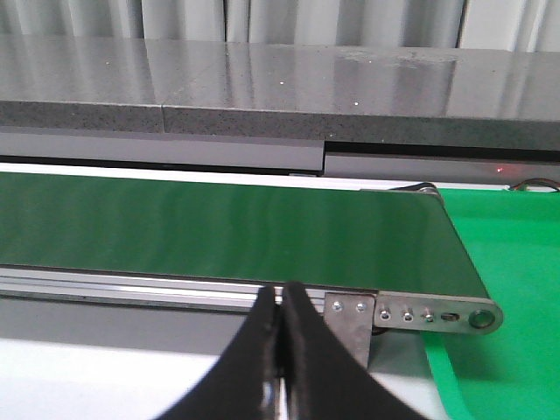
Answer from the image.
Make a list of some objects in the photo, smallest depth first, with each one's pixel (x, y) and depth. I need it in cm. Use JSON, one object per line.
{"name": "green metal panel", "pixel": [386, 241], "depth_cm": 34.2}
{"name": "black cable", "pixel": [422, 185], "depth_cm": 43.1}
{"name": "green mat", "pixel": [512, 239], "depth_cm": 46.7}
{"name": "black cable", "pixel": [524, 185], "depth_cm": 57.5}

